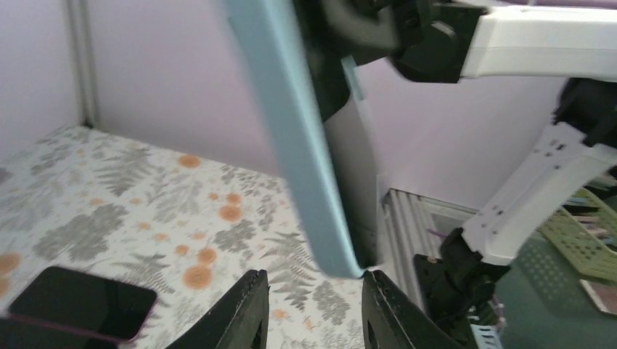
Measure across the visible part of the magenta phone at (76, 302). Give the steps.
Physical size ~ 14.7 cm
Edges: (24, 290), (145, 318)
Size in pixels = sqrt((145 - 24)**2 + (318 - 290)**2) = 124 px
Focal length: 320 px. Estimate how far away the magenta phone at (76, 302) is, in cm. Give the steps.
Depth = focal length * physical size / size in pixels = 320 * 14.7 / 124 = 37.9 cm
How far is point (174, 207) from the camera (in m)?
0.56
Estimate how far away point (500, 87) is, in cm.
64.3
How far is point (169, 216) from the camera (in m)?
0.54
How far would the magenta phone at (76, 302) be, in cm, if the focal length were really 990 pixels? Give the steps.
Depth = focal length * physical size / size in pixels = 990 * 14.7 / 124 = 117.4 cm
